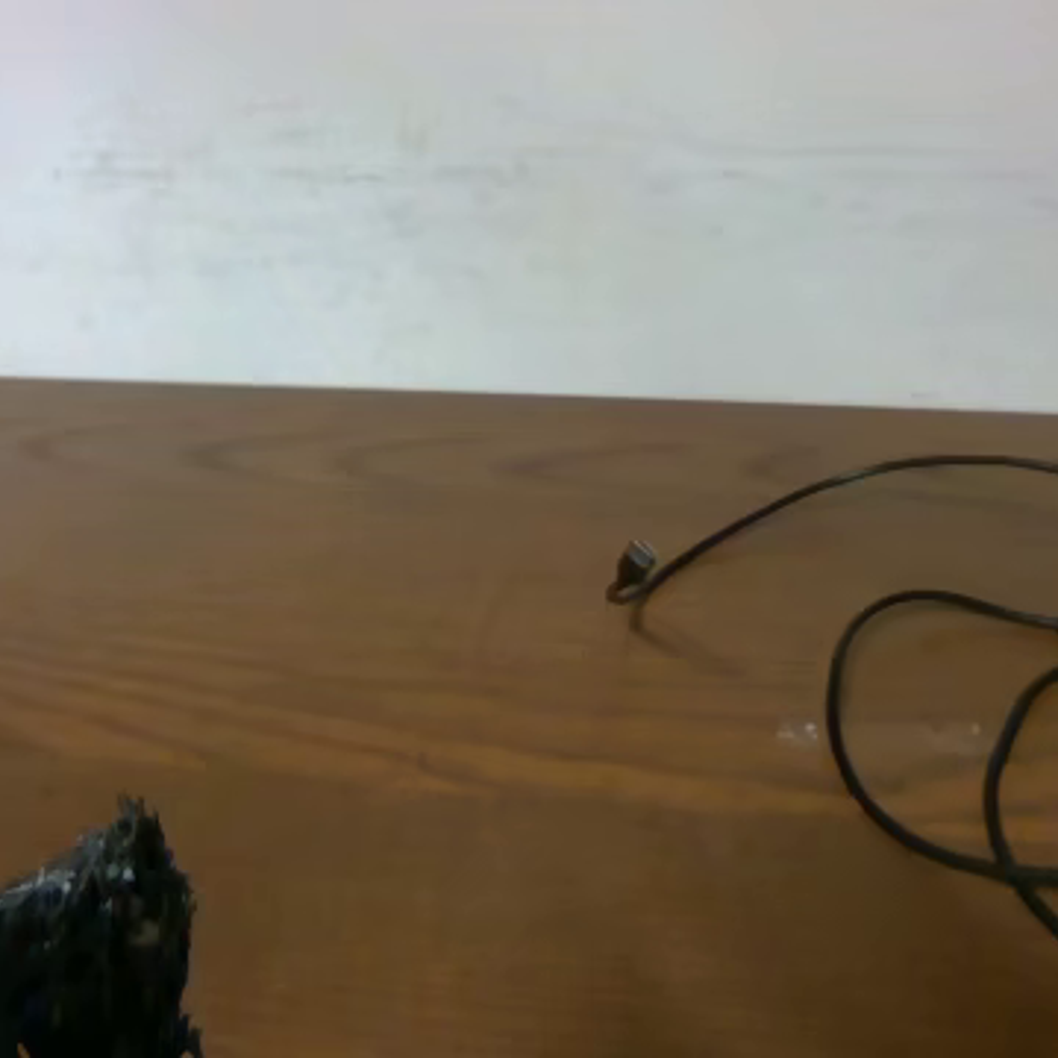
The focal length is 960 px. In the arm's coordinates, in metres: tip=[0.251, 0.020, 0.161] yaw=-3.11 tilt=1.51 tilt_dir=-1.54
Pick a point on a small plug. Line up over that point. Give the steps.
Small plug: pixel (636, 574)
Spot straight below the gripper: below the picture
Error right in the picture ≈ 0.006 m
Error up in the picture ≈ 0.314 m
Picture right, in the arm's axes = (cos(yaw), sin(yaw)) = (cos(-3.11), sin(-3.11)) = (-1.000, -0.032)
Picture up, in the arm's axes = (-sin(yaw), cos(yaw)) = (0.032, -1.000)
Move = error right × picture right + error up × picture up = 0.006 × (-1.000, -0.032) + 0.314 × (0.032, -1.000) = (0.004, -0.314) m
Goal = tip + move = (0.251, 0.020) + (0.004, -0.314) = (0.255, -0.294) m
Distance to move = √(0.004² + (-0.314)²) = 0.314 m
Lined up to begin with (within 0.02 m)? 0.314 ≥ 0.02, so no
